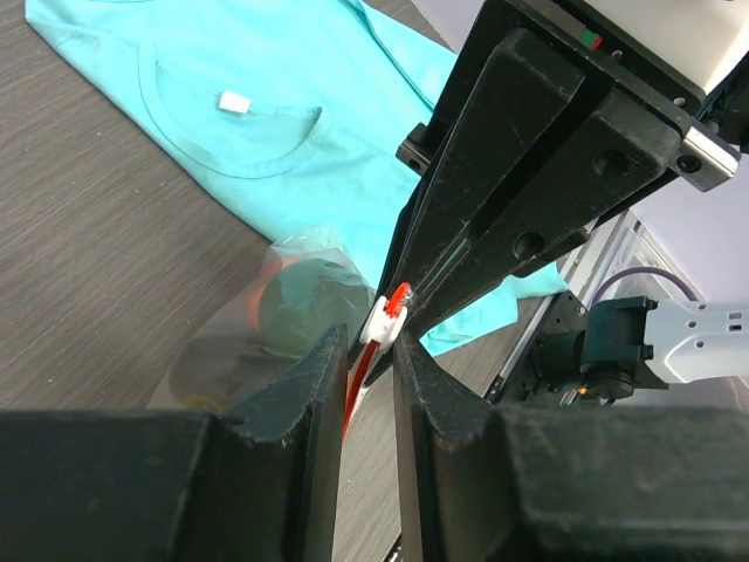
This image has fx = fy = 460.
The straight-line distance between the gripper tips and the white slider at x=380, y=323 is 7mm.
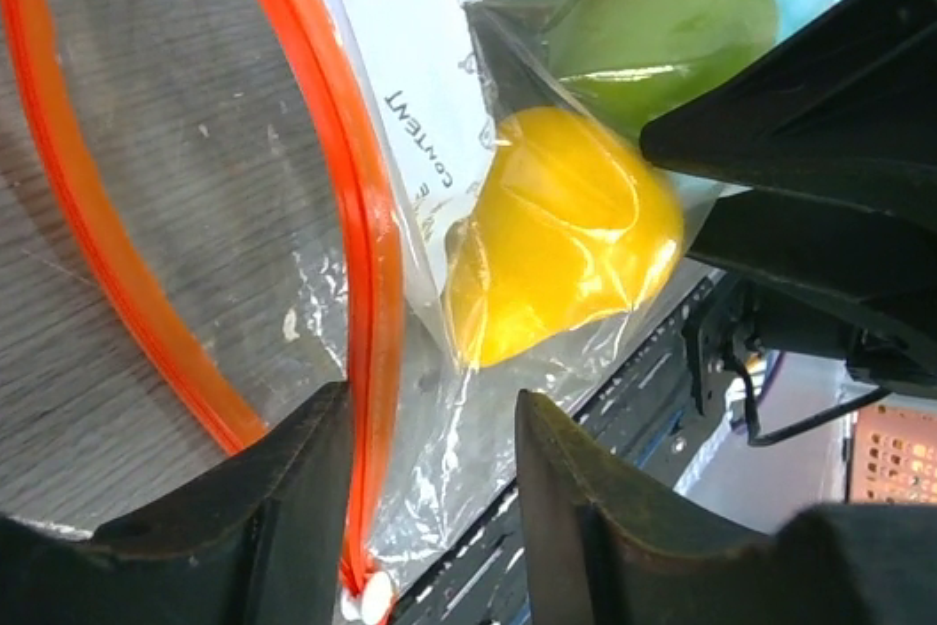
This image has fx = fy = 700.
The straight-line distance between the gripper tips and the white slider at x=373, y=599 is 94mm.
